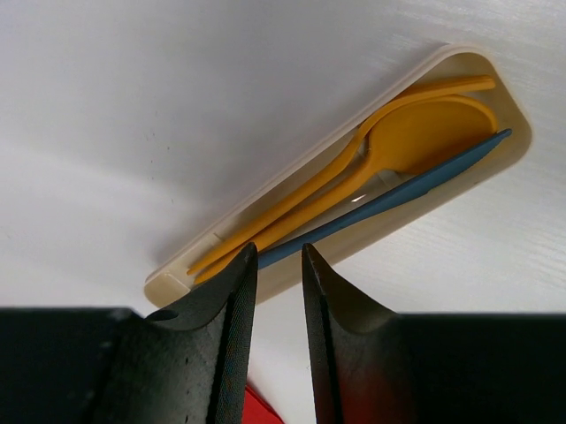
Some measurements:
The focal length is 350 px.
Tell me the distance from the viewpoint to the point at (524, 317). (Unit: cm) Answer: 3.3
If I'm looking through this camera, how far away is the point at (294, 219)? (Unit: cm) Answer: 16.3
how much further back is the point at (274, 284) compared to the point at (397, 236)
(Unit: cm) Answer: 3.1
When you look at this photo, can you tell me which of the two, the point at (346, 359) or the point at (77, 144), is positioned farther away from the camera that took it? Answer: point at (77, 144)
